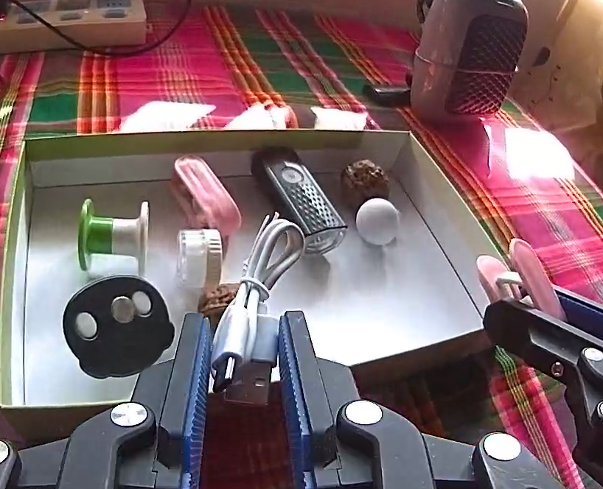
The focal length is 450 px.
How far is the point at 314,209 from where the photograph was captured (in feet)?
0.779

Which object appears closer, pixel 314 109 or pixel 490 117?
pixel 314 109

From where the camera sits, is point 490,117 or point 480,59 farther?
point 490,117

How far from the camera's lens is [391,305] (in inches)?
9.38

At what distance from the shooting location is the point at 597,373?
11.2 centimetres

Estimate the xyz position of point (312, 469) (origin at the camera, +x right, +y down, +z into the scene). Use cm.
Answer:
(0.3, 4.0, 7.3)

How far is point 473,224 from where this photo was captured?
252 mm

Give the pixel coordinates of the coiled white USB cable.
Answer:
(253, 300)

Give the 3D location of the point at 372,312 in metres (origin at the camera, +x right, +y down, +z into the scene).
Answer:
(0.037, 0.035, 0.232)

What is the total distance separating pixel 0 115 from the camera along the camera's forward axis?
0.260m

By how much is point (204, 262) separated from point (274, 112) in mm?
176

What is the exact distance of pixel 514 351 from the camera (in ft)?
0.498

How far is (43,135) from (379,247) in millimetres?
225

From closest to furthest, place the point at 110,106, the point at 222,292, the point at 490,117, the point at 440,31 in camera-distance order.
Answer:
1. the point at 222,292
2. the point at 110,106
3. the point at 440,31
4. the point at 490,117

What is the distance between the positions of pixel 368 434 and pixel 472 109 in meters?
0.374

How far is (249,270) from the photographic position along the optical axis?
5.33 inches

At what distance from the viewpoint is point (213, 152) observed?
0.827ft

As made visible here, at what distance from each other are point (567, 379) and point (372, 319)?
0.381 feet
